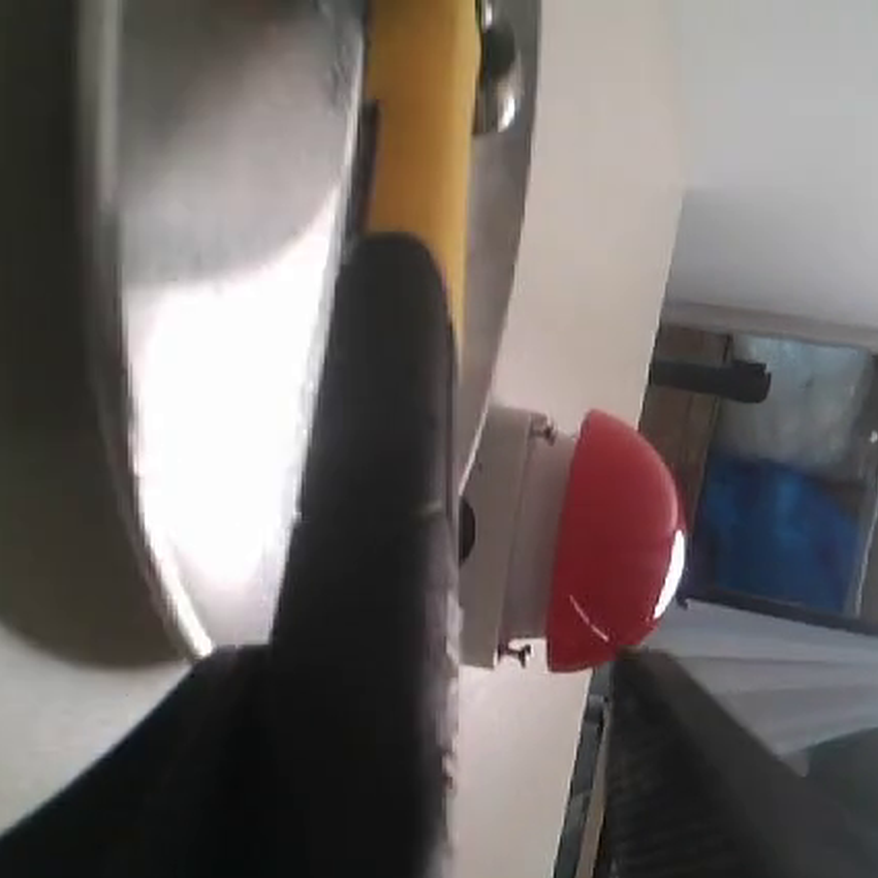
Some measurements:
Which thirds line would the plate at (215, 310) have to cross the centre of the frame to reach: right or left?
right

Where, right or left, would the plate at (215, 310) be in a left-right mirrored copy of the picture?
right

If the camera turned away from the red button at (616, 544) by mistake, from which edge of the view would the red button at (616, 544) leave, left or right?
right

